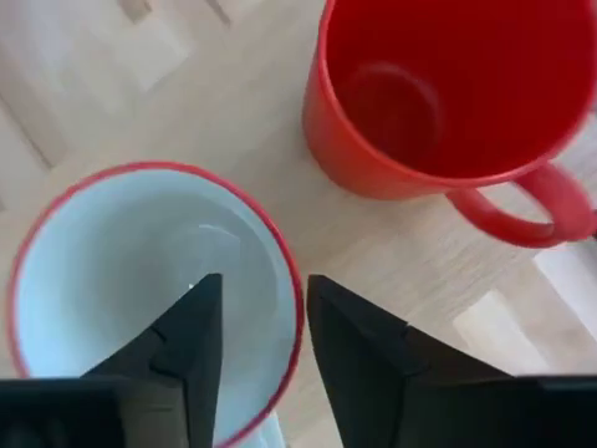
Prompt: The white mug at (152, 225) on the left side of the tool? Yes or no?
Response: Yes.

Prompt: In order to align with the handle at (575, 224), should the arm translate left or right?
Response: Right.

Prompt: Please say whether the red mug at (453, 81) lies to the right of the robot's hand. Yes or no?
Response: Yes.

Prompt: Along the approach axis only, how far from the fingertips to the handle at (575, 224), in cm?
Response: About 2.3 centimeters.

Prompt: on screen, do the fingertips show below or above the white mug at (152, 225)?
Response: Below.

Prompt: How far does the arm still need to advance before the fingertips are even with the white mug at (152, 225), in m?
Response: About 0.034 meters.

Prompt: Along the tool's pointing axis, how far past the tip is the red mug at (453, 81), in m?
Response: About 0.105 meters.

